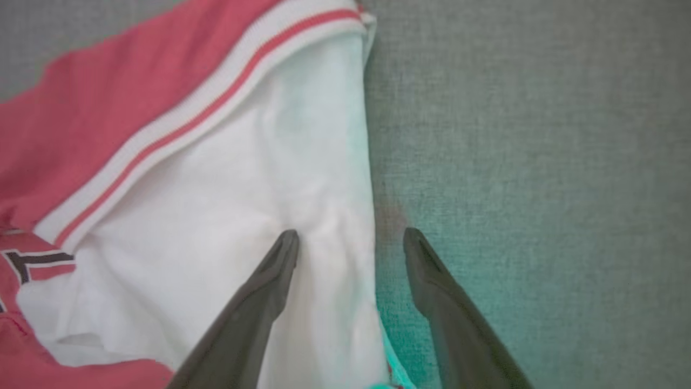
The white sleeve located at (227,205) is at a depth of 100 mm.
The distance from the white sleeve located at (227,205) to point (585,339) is 146 mm.
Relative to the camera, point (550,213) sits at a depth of 97 mm.
